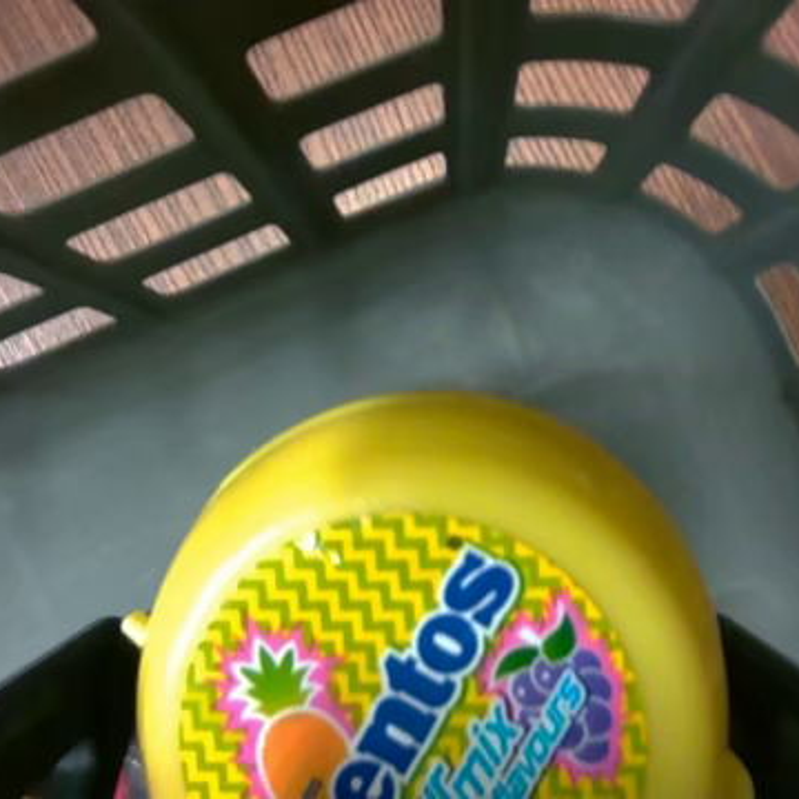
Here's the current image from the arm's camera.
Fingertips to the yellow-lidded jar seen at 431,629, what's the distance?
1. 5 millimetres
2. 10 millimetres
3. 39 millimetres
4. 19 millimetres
3. 39 millimetres
